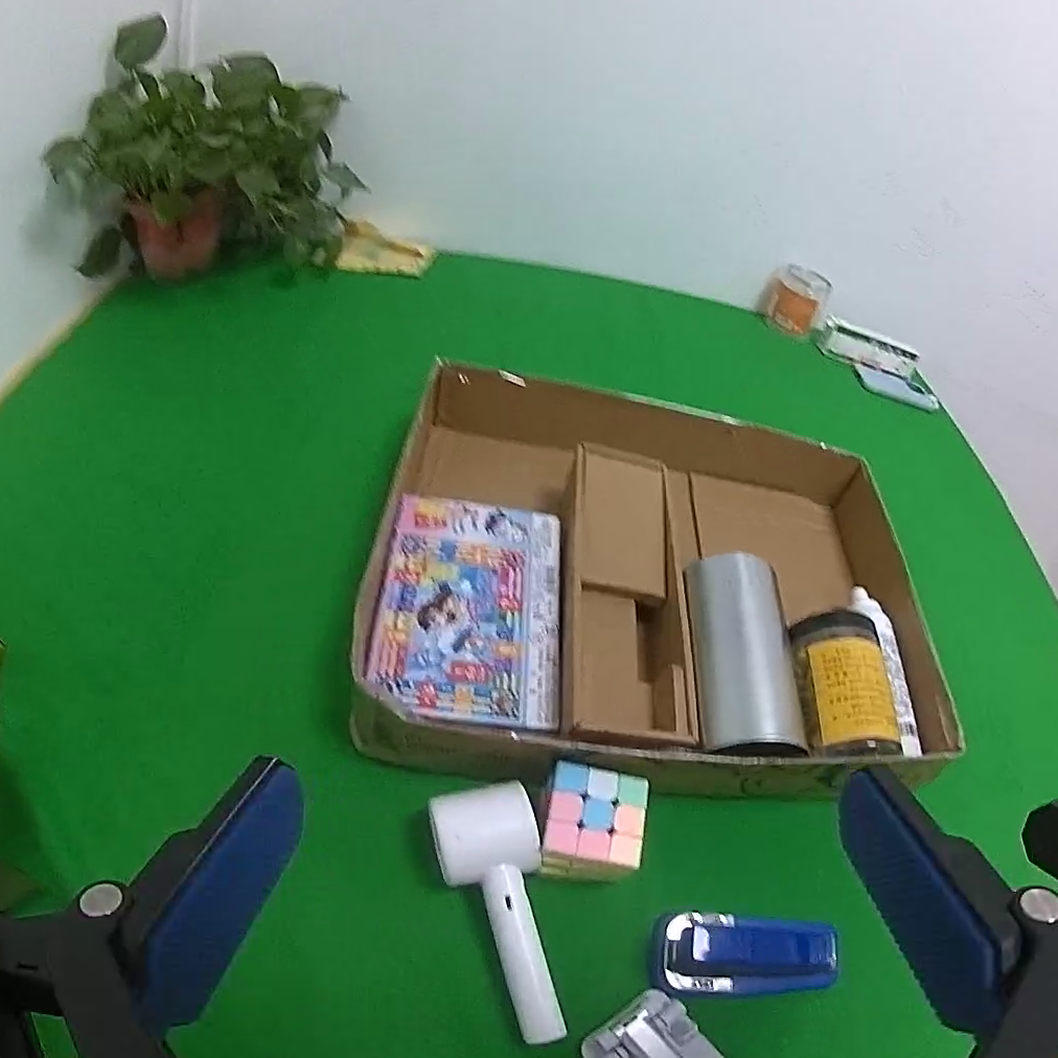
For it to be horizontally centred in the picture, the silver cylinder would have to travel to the left.
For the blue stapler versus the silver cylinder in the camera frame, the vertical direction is down.
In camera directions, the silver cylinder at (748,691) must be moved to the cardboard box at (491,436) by 17.3 cm to the left, 19.1 cm up and 21.0 cm forward.
